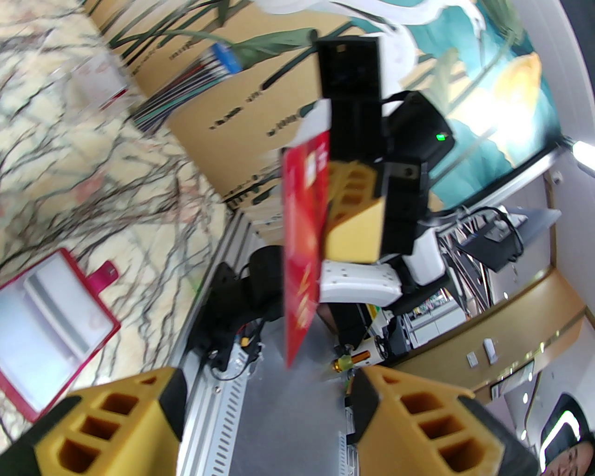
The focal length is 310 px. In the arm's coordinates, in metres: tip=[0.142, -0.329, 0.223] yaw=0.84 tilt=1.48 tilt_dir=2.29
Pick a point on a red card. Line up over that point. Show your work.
Red card: at (307, 161)
Where the gripper would land: (47, 416)
Error right in the picture ≈ -0.028 m, after correcting for the viewing angle (in raw pixels, the point is right of the landing spot)
Error up in the picture ≈ 0.050 m
Picture right, in the arm's axes = (cos(yaw), sin(yaw)) = (cos(0.84), sin(0.84)) = (0.667, 0.745)
Picture up, in the arm's axes = (-sin(yaw), cos(yaw)) = (-0.745, 0.667)
Move = error right × picture right + error up × picture up = -0.028 × (0.667, 0.745) + 0.050 × (-0.745, 0.667) = (-0.056, 0.012) m
Target = tip + move = (0.142, -0.329) + (-0.056, 0.012) = (0.086, -0.317) m
Length of the move = √((-0.056)² + 0.012²) = 0.057 m
Lined up to begin with (within 0.02 m)? 0.057 ≥ 0.02, so no
